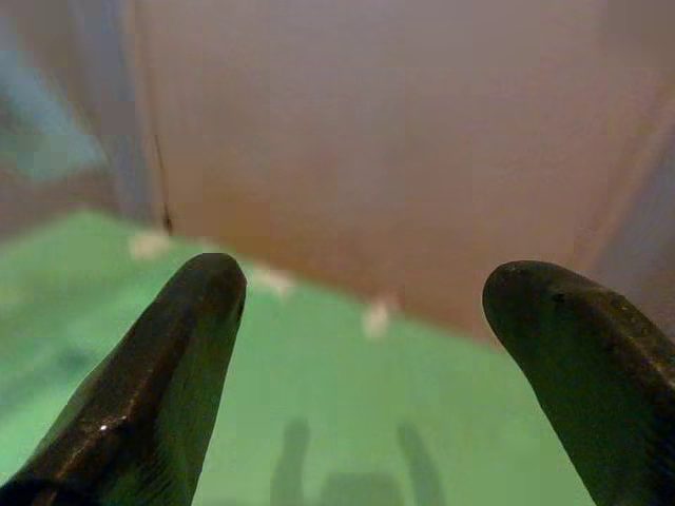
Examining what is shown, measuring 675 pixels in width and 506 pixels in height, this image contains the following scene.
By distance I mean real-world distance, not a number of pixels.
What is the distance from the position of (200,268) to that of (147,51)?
2.820ft

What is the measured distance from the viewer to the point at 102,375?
6.1 cm

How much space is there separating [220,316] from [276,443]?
0.214 m

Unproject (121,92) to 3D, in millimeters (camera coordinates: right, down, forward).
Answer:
(-421, -314, 833)

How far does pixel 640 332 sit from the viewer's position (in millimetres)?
65

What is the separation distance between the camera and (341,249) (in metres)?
0.872

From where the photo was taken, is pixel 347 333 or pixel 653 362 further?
pixel 347 333

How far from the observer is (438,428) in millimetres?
295

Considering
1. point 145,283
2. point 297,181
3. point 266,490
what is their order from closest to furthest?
1. point 266,490
2. point 145,283
3. point 297,181

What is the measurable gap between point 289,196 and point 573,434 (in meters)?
0.791

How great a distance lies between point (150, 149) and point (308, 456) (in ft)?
2.557

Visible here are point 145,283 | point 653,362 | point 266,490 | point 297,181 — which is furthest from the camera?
point 297,181

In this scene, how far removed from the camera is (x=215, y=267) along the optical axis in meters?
0.090

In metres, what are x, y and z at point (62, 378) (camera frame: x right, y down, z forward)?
(-0.183, 0.085, 0.285)

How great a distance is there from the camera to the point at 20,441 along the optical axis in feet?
0.814

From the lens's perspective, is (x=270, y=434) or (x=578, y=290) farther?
(x=270, y=434)

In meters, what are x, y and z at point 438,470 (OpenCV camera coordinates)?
(0.065, 0.139, 0.270)

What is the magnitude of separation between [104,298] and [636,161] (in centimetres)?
74.8

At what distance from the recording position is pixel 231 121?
0.806 m

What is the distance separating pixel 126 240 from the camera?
1.378 ft

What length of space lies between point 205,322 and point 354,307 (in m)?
0.316

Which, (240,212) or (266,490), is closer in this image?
(266,490)

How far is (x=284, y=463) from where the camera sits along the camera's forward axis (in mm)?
259
